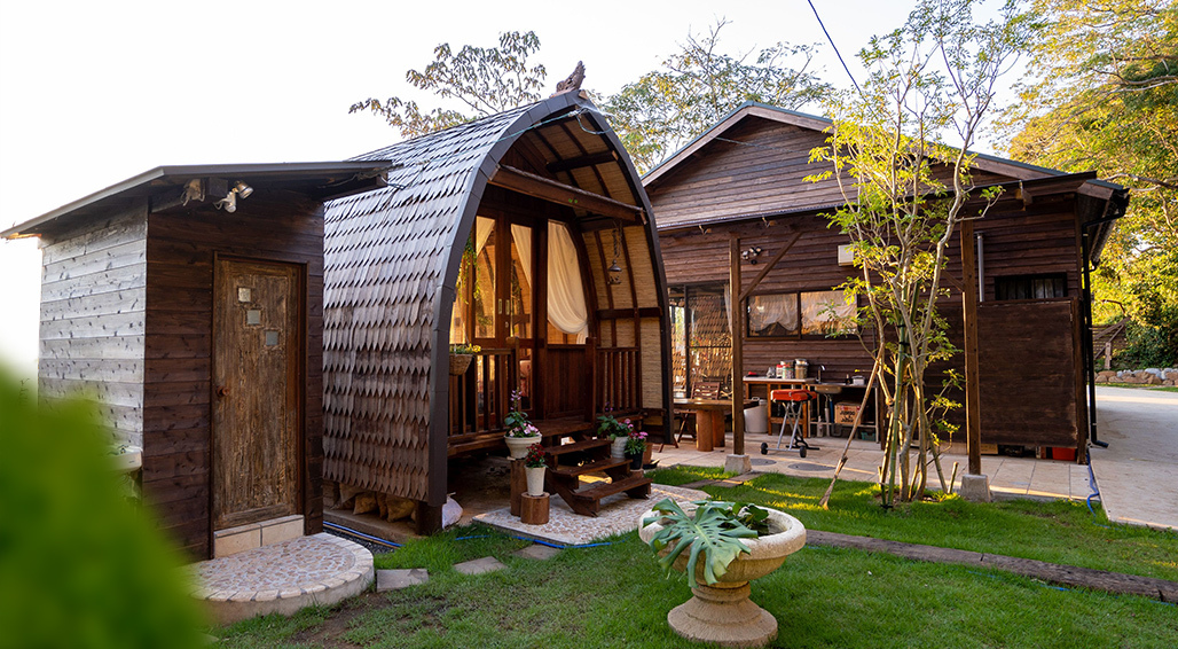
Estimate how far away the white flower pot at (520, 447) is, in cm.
629.7
